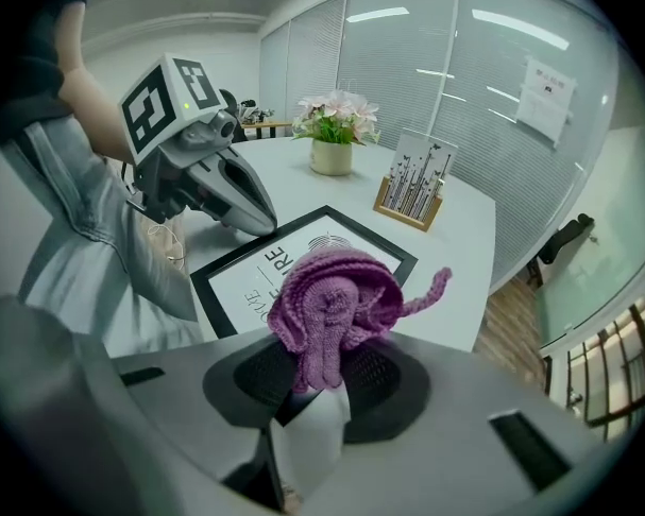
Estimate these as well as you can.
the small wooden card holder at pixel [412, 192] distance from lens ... 23.4 cm
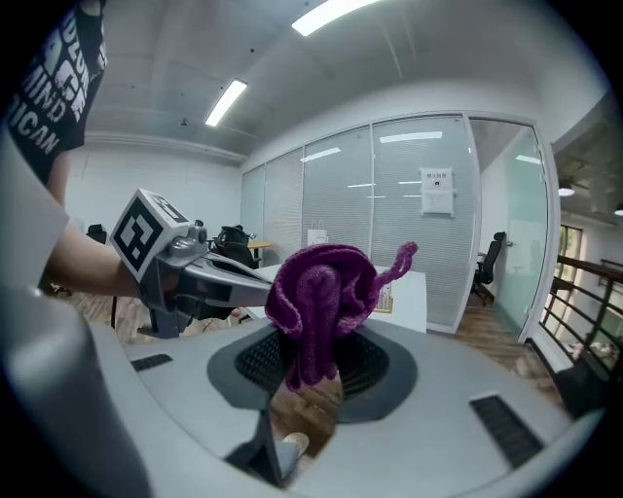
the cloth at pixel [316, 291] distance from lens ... 8.2 cm
